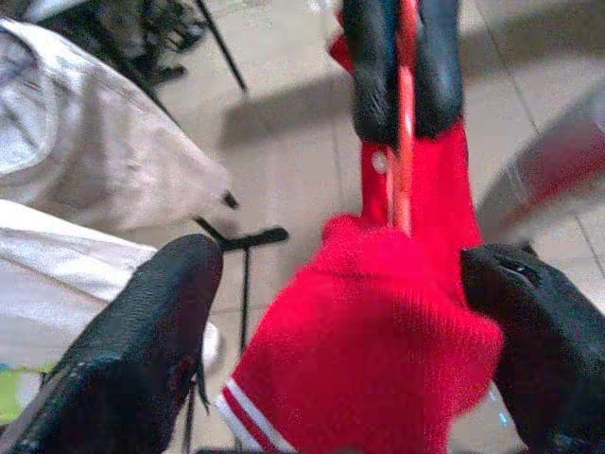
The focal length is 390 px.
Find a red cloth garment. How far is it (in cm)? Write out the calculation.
Location: (369, 354)
Edge pixels: (314, 258), (491, 376)
Size in the image = sqrt((491 - 314)**2 + (376 - 258)**2) = 213 px
Actual size ~ 4.7 cm
Depth = focal length * actual size / size in the image = 390 * 4.7 / 213 = 8.6 cm
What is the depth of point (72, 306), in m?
0.537
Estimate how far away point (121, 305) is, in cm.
6.7
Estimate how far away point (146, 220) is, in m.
0.752
